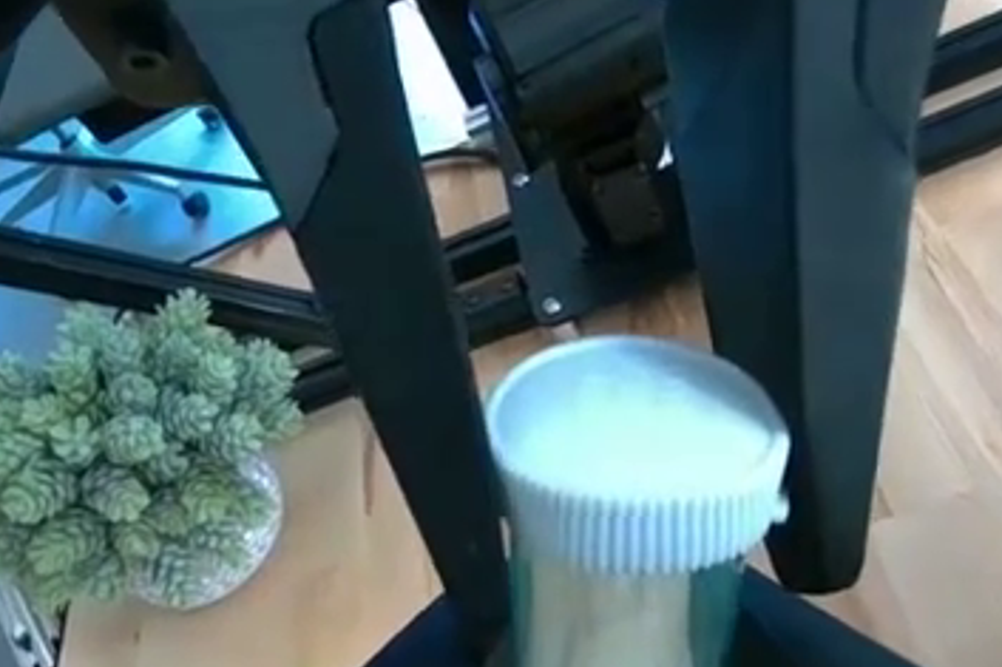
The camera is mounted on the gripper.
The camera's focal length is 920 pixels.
1. How wide is the white cap from the gripper's point of view? Report lengths in metres. Number only.
0.025
2. Find the distance between the white cap and the camera. Report lengths in metres. Number only.
0.080
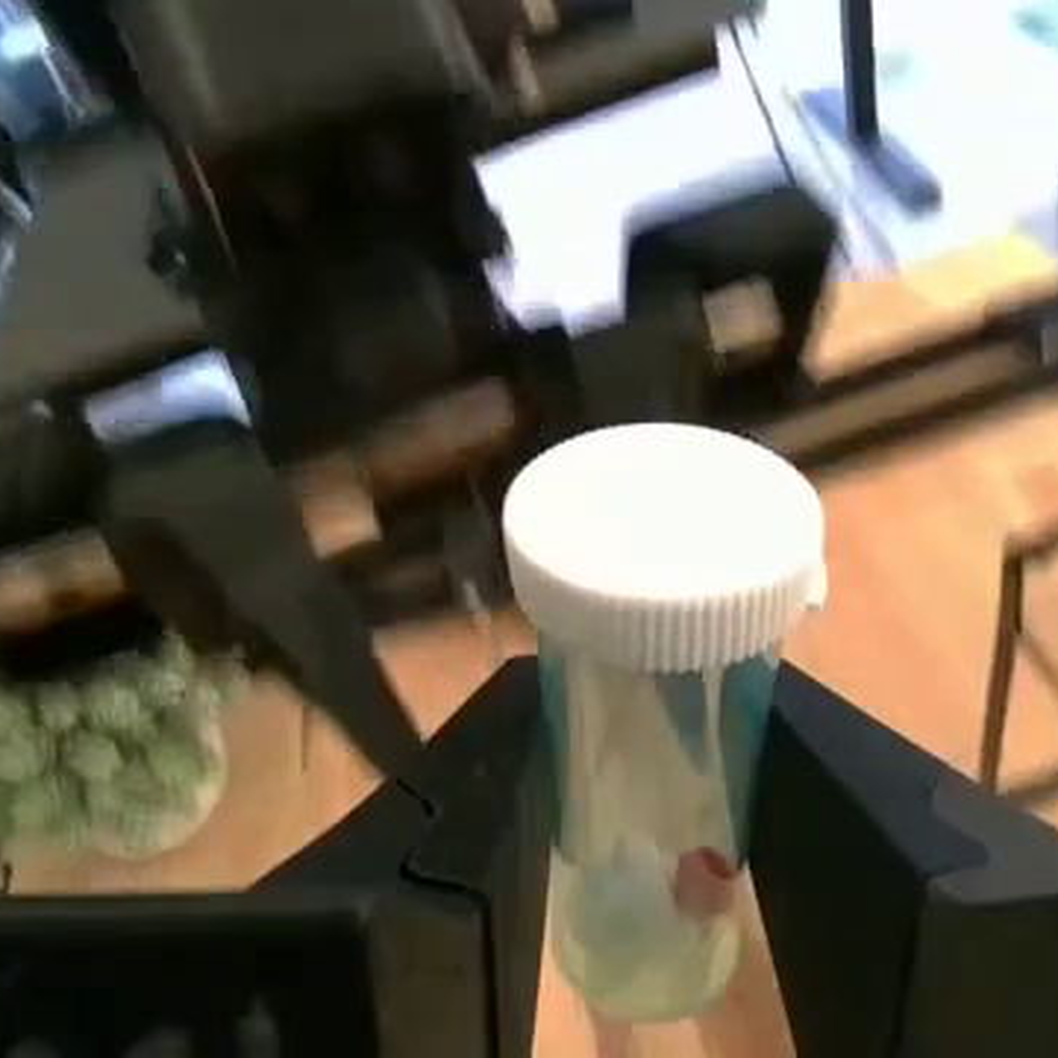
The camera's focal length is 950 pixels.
3. Find the distance between the white cap located at (665, 518) and the camera. Report lengths in metres. Number only.
0.082
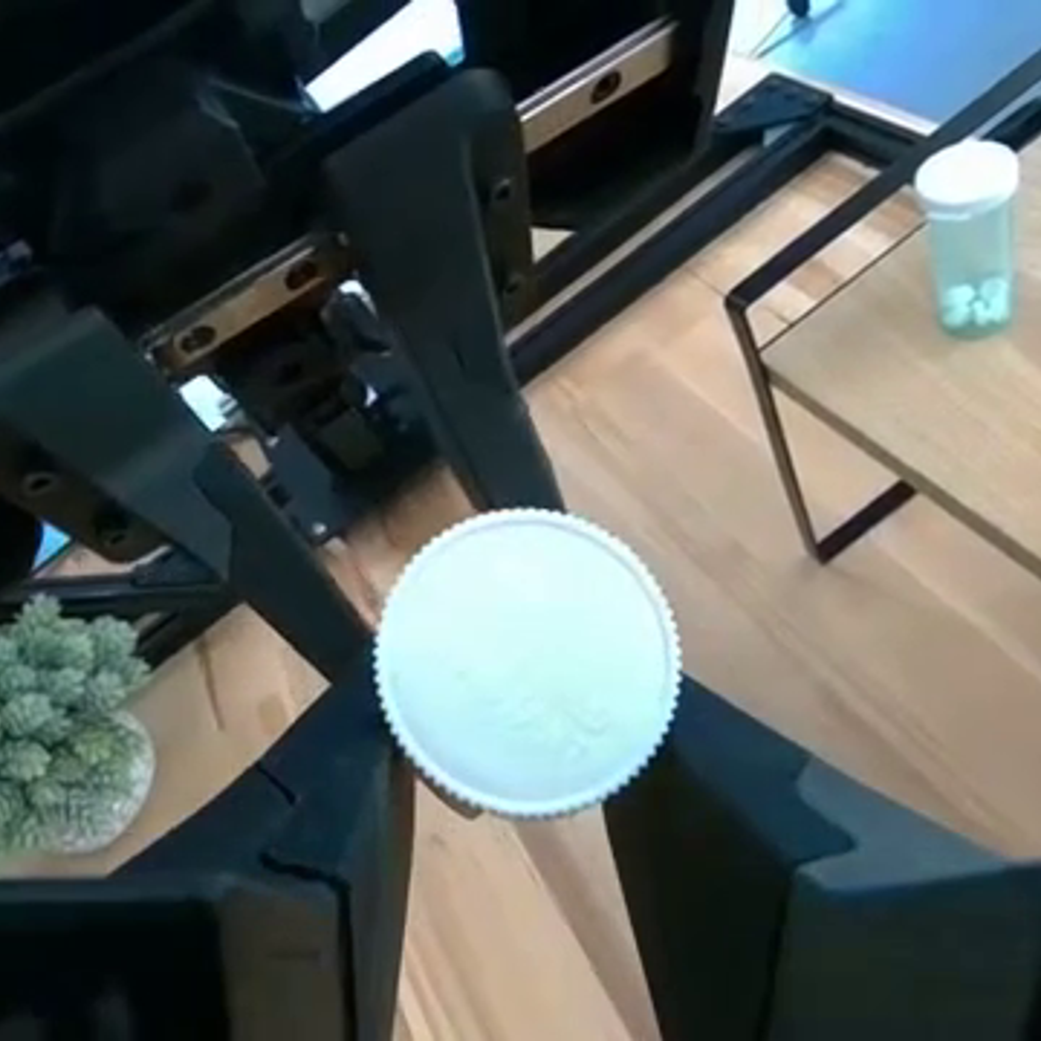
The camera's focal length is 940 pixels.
4. Find the distance between the white cap located at (530, 646) and the camera. Report lengths in metres. Number only.
0.079
